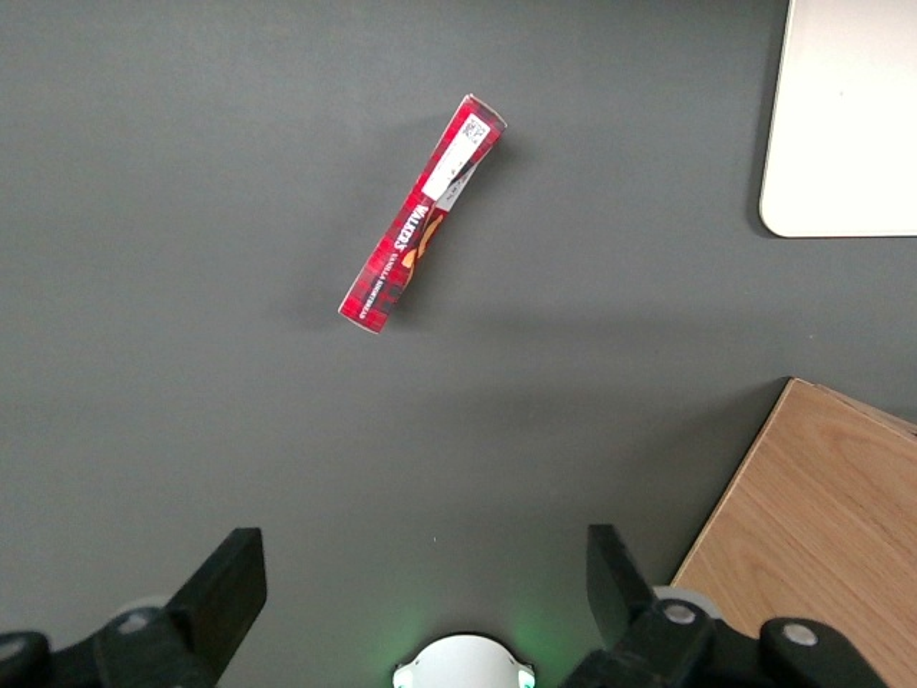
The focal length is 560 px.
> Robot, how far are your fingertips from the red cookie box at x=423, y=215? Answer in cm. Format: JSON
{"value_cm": 33.5}
